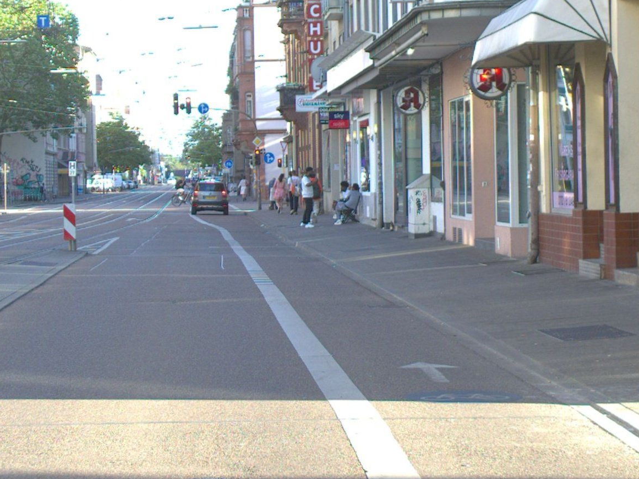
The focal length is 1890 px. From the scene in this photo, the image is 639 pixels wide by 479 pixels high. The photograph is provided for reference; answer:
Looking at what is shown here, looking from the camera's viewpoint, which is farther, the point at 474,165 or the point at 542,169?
the point at 474,165

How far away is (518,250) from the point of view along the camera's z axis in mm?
30236

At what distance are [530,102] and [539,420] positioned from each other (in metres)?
18.3

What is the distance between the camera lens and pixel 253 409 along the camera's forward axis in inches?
474

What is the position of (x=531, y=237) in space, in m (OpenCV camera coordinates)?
(3.27, -0.03, 29.36)

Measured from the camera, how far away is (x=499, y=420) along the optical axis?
37.5 ft

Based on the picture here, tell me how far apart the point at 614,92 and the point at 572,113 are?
2.78 metres

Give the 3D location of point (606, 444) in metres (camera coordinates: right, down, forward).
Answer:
(1.57, 1.12, 10.44)

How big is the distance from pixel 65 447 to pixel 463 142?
27073 mm

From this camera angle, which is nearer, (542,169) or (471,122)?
(542,169)

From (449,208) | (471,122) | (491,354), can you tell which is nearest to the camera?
(491,354)

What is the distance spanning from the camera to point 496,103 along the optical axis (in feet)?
108

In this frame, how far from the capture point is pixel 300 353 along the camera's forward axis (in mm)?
15988

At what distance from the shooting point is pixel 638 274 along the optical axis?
21756 mm

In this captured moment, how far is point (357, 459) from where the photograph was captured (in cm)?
993

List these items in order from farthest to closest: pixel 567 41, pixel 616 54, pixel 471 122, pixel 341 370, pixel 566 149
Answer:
pixel 471 122 > pixel 566 149 > pixel 616 54 > pixel 567 41 > pixel 341 370

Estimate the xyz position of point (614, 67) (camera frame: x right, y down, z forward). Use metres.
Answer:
(3.67, -2.13, 23.63)

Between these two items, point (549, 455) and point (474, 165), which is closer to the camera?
point (549, 455)

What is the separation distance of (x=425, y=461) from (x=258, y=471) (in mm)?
925

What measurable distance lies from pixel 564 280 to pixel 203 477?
14908mm

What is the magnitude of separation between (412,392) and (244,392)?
1165mm

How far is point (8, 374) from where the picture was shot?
47.1 feet

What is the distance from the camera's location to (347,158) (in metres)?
69.0
